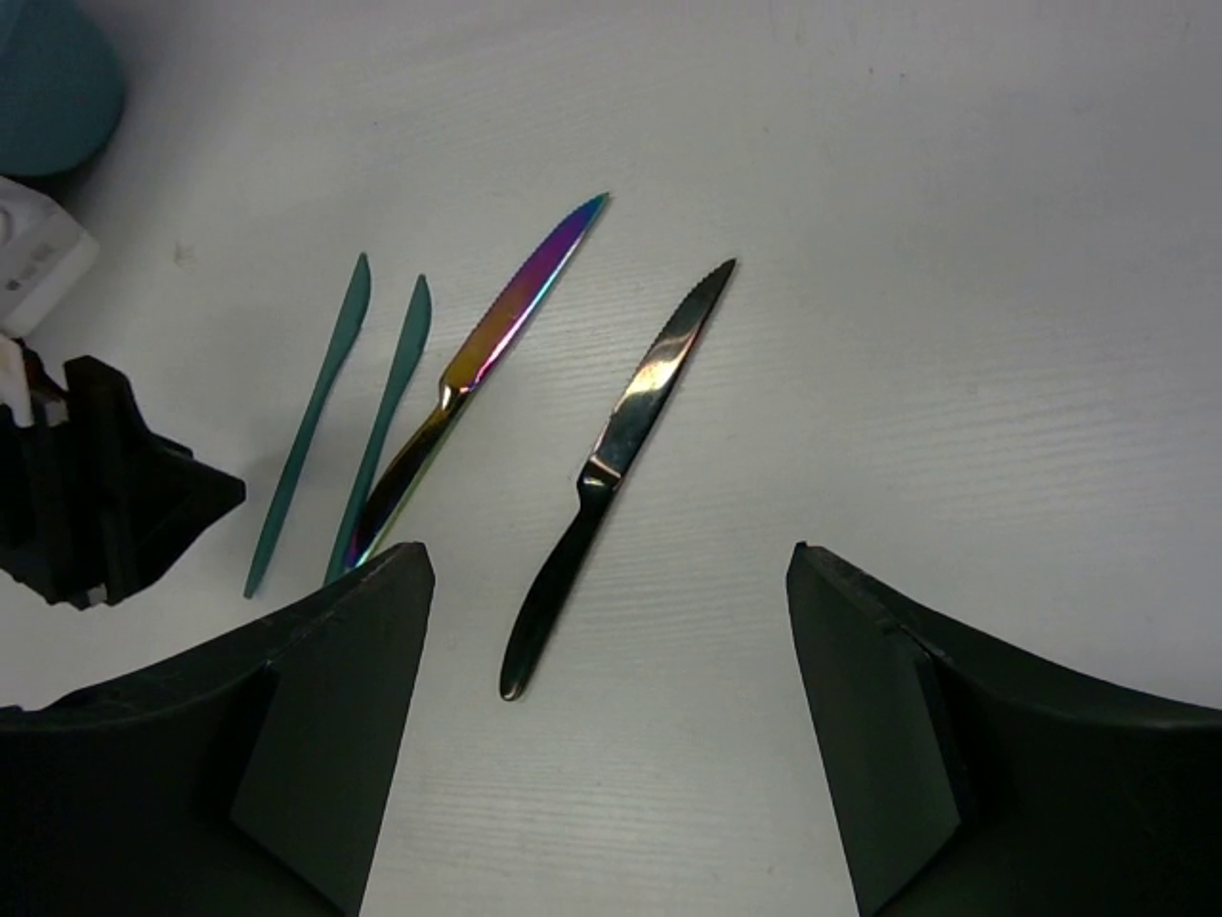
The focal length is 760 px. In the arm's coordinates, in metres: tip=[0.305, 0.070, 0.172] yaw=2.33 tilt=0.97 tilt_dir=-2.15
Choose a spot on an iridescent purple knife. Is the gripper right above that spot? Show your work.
Iridescent purple knife: at (503, 323)
Going straight down, the gripper lands at: (746, 532)
Error right in the image: about -0.110 m
Error up in the image: about 0.096 m
Image right, in the arm's axes = (cos(yaw), sin(yaw)) = (cos(2.33), sin(2.33)) = (-0.688, 0.725)
Image up, in the arm's axes = (-sin(yaw), cos(yaw)) = (-0.725, -0.688)
Move = error right * image right + error up * image up = -0.110 * (-0.688, 0.725) + 0.096 * (-0.725, -0.688) = (0.006, -0.146) m
Goal = tip + move = (0.305, 0.070) + (0.006, -0.146) = (0.311, -0.076) m
Distance to move = sqrt(0.006^2 + (-0.146)^2) = 0.146 m
Lined up (within 0.02 m)? 0.146 >= 0.02, so no
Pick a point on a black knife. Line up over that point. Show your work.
Black knife: at (638, 409)
Going straight down, the gripper lands at: (746, 532)
Error right in the image: about -0.045 m
Error up in the image: about 0.053 m
Image right, in the arm's axes = (cos(yaw), sin(yaw)) = (cos(2.33), sin(2.33)) = (-0.688, 0.725)
Image up, in the arm's axes = (-sin(yaw), cos(yaw)) = (-0.725, -0.688)
Move = error right * image right + error up * image up = -0.045 * (-0.688, 0.725) + 0.053 * (-0.725, -0.688) = (-0.007, -0.069) m
Goal = tip + move = (0.305, 0.070) + (-0.007, -0.069) = (0.298, 0.001) m
Distance to move = sqrt((-0.007)^2 + (-0.069)^2) = 0.069 m
Lined up before the move (within 0.02 m)? 0.069 >= 0.02, so no
